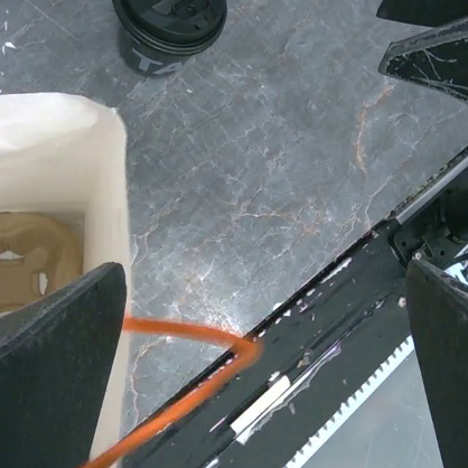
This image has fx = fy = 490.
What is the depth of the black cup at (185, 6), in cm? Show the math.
Real size: about 8.5 cm
Edges: (117, 15), (225, 1)
Apparent size = sqrt((225 - 117)^2 + (15 - 1)^2) = 109 px
Depth = focal length * real size / apparent size = 490 * 8.5 / 109 = 38.2 cm
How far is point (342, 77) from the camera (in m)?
0.553
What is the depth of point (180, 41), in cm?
37.1
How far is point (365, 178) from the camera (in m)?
0.546
